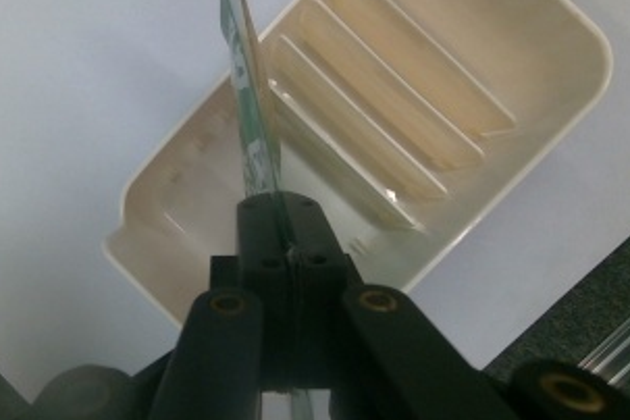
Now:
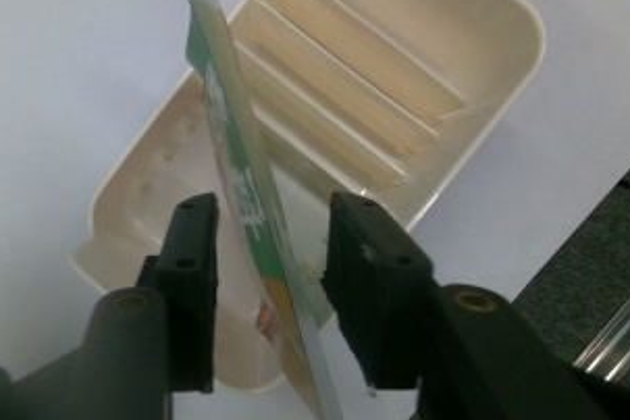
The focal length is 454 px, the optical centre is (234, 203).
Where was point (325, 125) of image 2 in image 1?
[365, 131]
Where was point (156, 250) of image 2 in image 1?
[181, 240]
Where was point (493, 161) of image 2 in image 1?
[530, 181]
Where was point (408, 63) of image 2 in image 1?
[459, 76]
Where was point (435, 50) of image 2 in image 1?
[486, 65]
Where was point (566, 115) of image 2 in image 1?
[609, 142]
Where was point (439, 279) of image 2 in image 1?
[462, 295]
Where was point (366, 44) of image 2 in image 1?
[418, 52]
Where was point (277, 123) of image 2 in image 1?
[316, 124]
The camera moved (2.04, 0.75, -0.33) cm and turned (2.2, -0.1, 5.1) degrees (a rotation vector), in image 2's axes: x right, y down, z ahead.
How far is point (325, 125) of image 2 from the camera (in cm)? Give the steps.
In image 1: (365, 131)
Lens distortion: small
Corrected for the turn = (365, 131) rotated by (-2.2, 0.1, -5.1) degrees = (359, 137)
Shift in x = 359 - 325 = 34 px
Pixels from centre = 359 - 234 = 125 px
Depth = (focal length * move right - pixels from centre * move ahead) / shift = (454 * 2.04 - 125 * (-0.33)) / 34 = (926.16 - (-41.25)) / 34 = 967.41 / 34 = 28.5 cm
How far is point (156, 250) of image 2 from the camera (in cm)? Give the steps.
In image 1: (181, 240)
Lens distortion: small
Corrected for the turn = (181, 240) rotated by (-2.2, 0.1, -5.1) degrees = (186, 262)
Shift in x = 186 - 156 = 30 px
Pixels from centre = 186 - 234 = -48 px
Depth = (focal length * move right - pixels from centre * move ahead) / shift = (454 * 2.04 - (-48) * (-0.33)) / 30 = (926.16 - 15.84) / 30 = 910.32 / 30 = 30.3 cm
